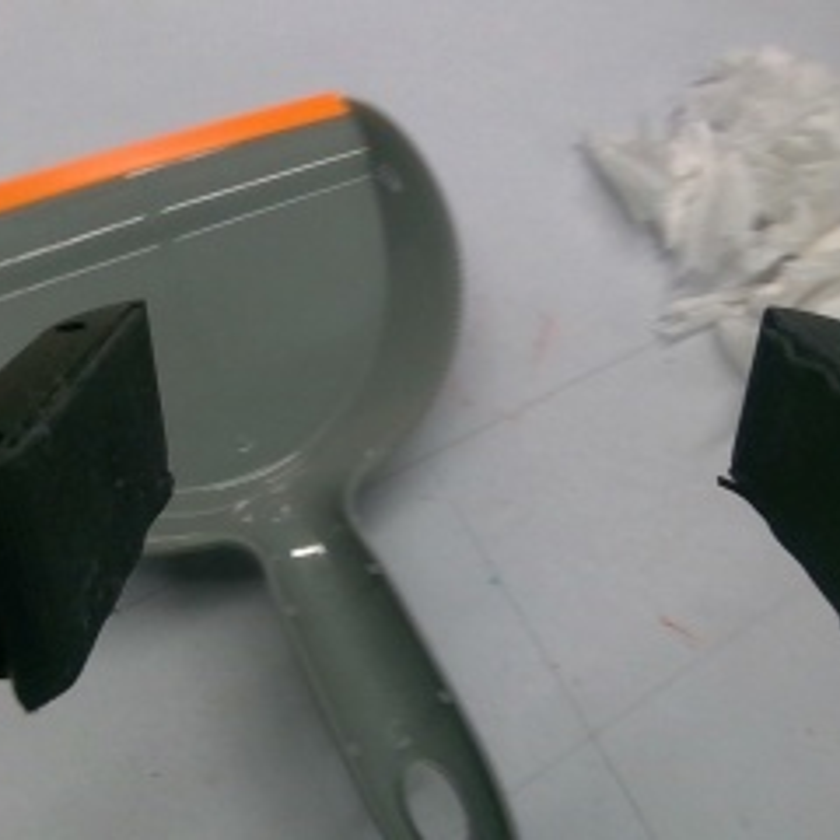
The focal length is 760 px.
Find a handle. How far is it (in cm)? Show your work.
Pixel: (425, 778)
Opposite edges: (322, 709), (429, 656)
Span in pixels = sqrt((429 - 322)^2 + (709 - 656)^2) = 119 px
Actual span: about 3.1 cm
Depth = focal length * actual span / span in pixels = 760 * 3.1 / 119 = 19.8 cm
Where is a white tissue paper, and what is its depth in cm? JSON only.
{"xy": [768, 183], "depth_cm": 26.5}
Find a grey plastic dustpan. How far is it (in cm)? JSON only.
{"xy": [264, 222], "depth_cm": 25.5}
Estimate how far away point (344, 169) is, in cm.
26.7
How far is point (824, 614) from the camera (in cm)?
23.2
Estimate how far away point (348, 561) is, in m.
0.215
